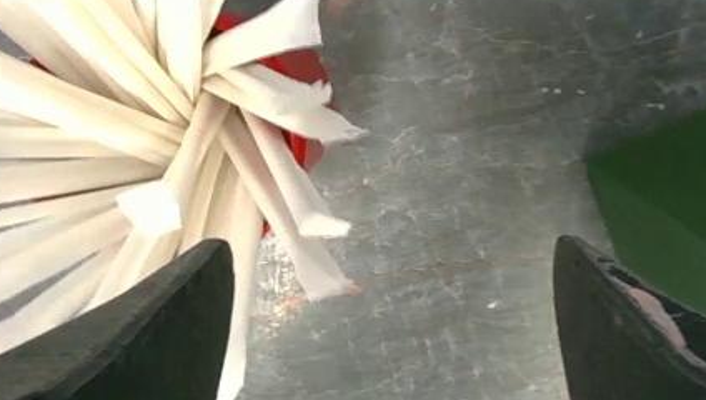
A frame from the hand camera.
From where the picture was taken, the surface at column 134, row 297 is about 4.4 in away.
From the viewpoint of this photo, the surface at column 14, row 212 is 10.0 in away.
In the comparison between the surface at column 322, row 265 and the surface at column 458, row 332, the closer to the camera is the surface at column 322, row 265.
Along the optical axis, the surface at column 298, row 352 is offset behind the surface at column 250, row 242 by 6.8 in.
